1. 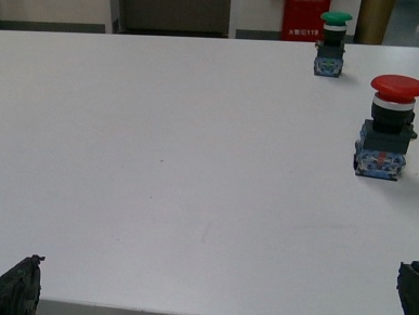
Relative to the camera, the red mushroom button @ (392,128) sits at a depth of 32.0 cm.
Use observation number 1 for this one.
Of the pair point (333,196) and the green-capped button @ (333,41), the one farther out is the green-capped button @ (333,41).
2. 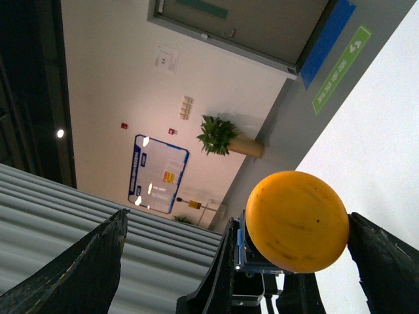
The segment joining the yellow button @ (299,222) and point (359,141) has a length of 42.9 cm.
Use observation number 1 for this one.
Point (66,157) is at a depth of 36.3 cm.
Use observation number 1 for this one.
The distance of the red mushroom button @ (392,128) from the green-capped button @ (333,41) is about 28.0 cm.
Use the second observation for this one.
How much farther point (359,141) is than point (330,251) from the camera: 36.2 cm.
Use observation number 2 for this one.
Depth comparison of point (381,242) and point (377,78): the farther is point (377,78).
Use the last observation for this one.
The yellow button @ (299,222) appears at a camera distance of 8.9 cm.
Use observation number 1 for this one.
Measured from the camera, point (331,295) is 23.6 cm away.
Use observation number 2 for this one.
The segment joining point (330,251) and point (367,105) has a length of 45.8 cm.
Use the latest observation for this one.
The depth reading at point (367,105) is 45.7 cm.
